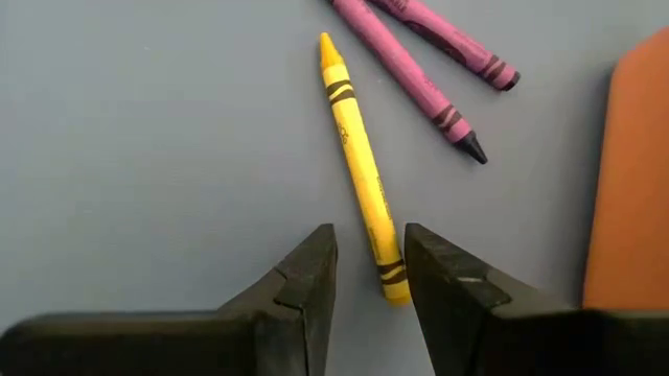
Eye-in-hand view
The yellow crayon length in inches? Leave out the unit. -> 3.6
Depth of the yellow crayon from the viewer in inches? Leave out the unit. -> 4.3
